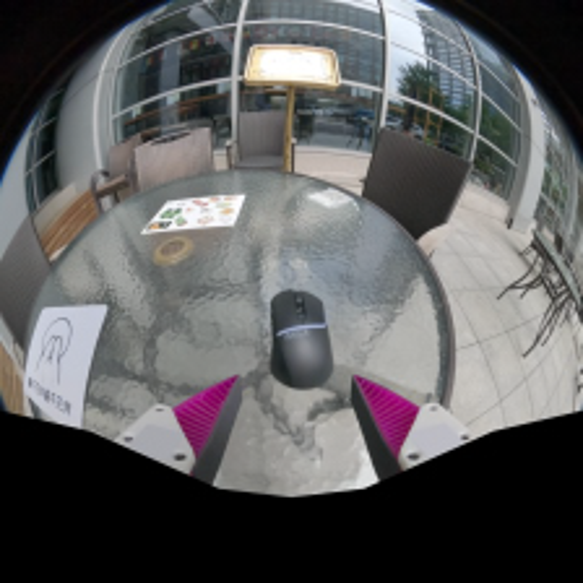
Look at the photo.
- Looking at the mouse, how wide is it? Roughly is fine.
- roughly 5 cm
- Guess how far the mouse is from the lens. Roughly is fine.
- The mouse sits about 21 cm away.
